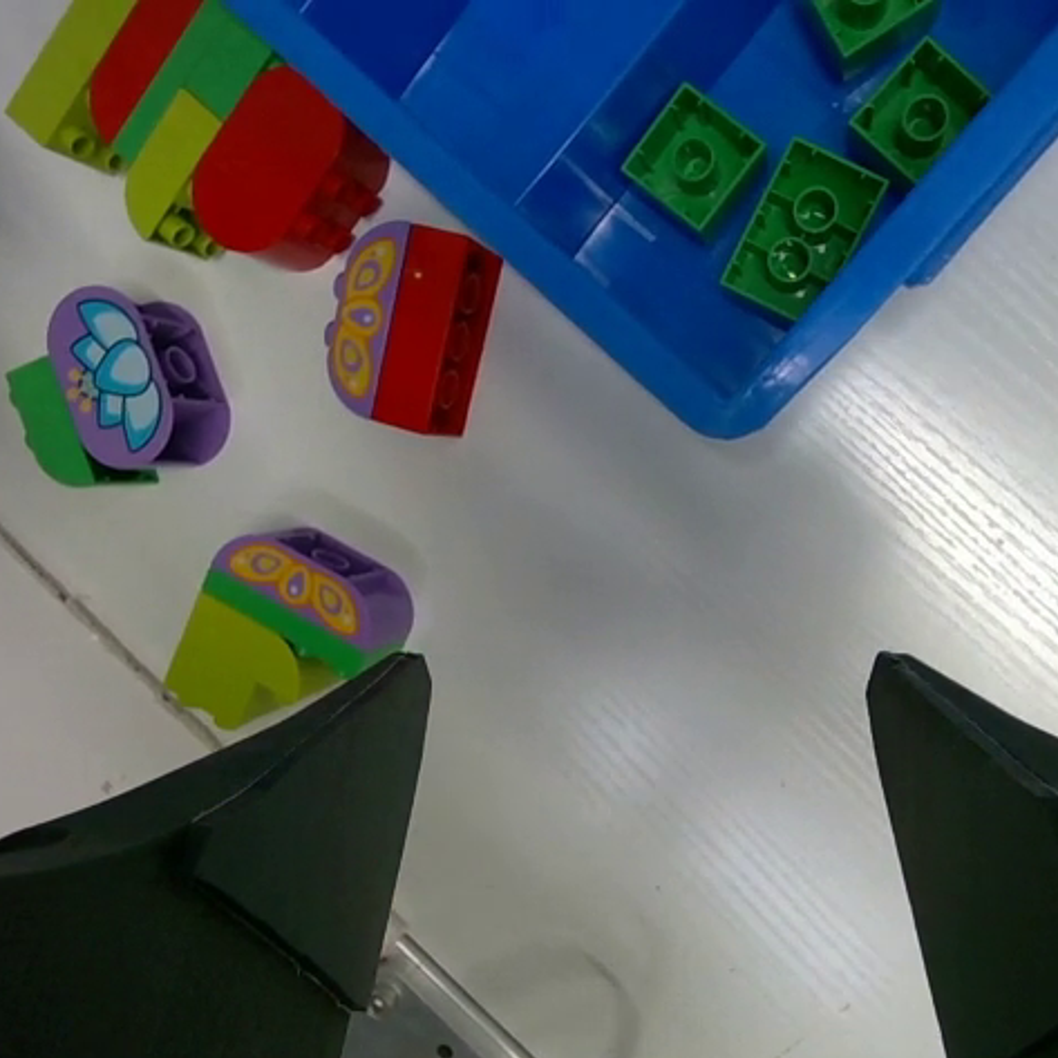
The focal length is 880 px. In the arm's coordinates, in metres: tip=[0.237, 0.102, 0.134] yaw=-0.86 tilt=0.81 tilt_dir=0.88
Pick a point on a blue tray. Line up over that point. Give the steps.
Blue tray: at (502, 101)
Going straight down, the gripper lands at: (729, 586)
Error right in the image: about -0.074 m
Error up in the image: about 0.161 m
Image right, in the arm's axes = (cos(yaw), sin(yaw)) = (cos(-0.86), sin(-0.86)) = (0.652, -0.758)
Image up, in the arm's axes = (-sin(yaw), cos(yaw)) = (0.758, 0.652)
Move = error right * image right + error up * image up = -0.074 * (0.652, -0.758) + 0.161 * (0.758, 0.652) = (0.074, 0.161) m
Goal = tip + move = (0.237, 0.102) + (0.074, 0.161) = (0.311, 0.263) m
Distance to move = sqrt(0.074^2 + 0.161^2) = 0.177 m
Lined up to begin with (within 0.02 m)? 0.177 >= 0.02, so no
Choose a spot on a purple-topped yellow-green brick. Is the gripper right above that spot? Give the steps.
Purple-topped yellow-green brick: at (291, 616)
Going straight down, the gripper lands at: (729, 586)
Error right in the image: about -0.143 m
Error up in the image: about -0.009 m
Image right, in the arm's axes = (cos(yaw), sin(yaw)) = (cos(-0.86), sin(-0.86)) = (0.652, -0.758)
Image up, in the arm's axes = (-sin(yaw), cos(yaw)) = (0.758, 0.652)
Move = error right * image right + error up * image up = -0.143 * (0.652, -0.758) + (-0.009) * (0.758, 0.652) = (-0.100, 0.103) m
Goal = tip + move = (0.237, 0.102) + (-0.100, 0.103) = (0.137, 0.205) m
Distance to move = sqrt((-0.100)^2 + 0.103^2) = 0.144 m
Lined up (within 0.02 m)? 0.144 >= 0.02, so no
